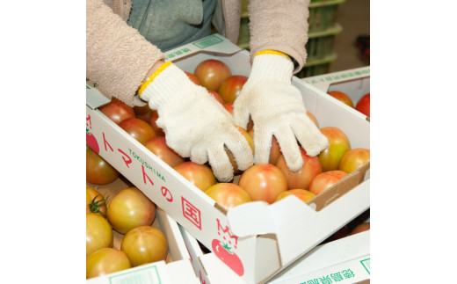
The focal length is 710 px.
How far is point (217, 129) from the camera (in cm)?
107.8
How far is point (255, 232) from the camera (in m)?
0.89
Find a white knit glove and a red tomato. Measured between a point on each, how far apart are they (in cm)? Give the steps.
White knit glove: pixel (196, 123), depth ≈ 107.3 cm
Red tomato: pixel (263, 182), depth ≈ 105.8 cm
Offset in the image plane ≈ 13.4 cm
Depth offset = 107.3 − 105.8 = 1.5 cm
Straight-line distance = √(offset in the image plane² + depth offset²) = √(13.4² + 1.5²) = 13.5 cm
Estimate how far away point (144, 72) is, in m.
1.07
